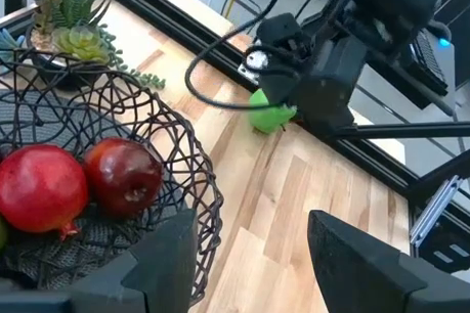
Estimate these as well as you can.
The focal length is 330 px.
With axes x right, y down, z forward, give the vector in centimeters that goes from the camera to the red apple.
(-9.9, 0.9, 32.9)
